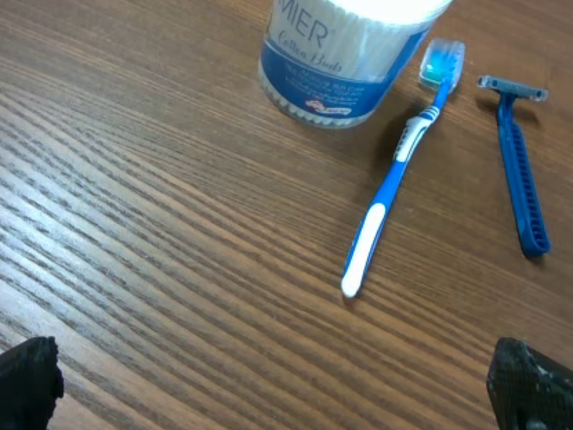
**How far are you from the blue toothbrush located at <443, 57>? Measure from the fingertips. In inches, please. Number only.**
9.8

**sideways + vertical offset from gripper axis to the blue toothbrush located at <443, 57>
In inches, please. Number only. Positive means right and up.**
4.2, 1.2

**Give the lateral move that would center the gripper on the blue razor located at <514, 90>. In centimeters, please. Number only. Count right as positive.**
14.5

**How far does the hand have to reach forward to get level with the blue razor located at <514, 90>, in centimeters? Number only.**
20.4

